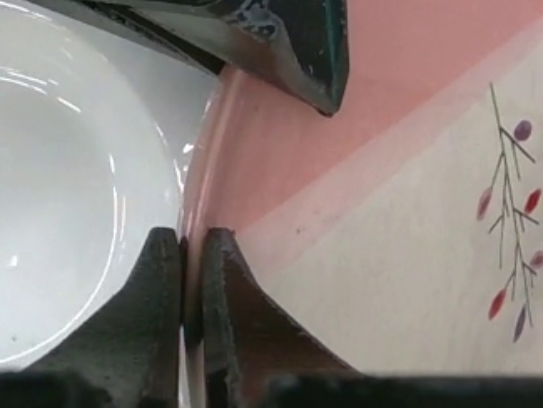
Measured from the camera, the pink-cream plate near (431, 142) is 21.1 centimeters away.
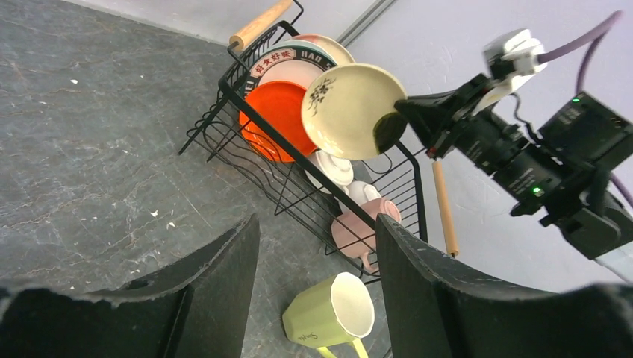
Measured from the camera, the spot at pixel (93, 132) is 39.9 centimeters away.
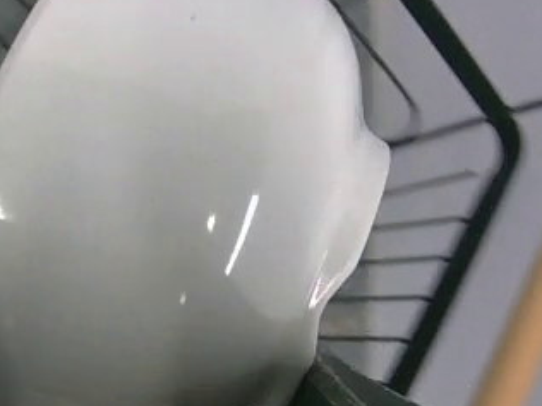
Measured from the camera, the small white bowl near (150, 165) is 10.2 centimeters away.
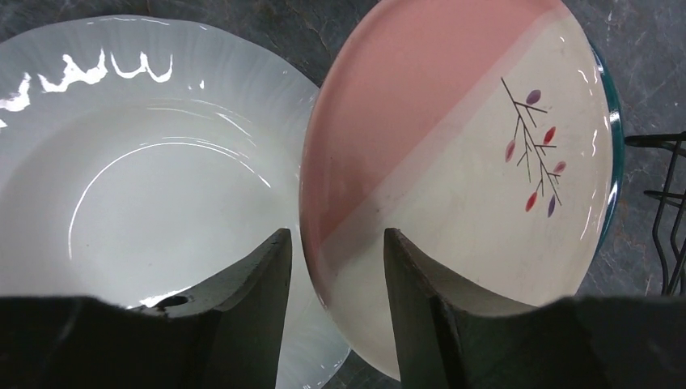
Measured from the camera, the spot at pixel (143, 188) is 15.6 centimeters away.
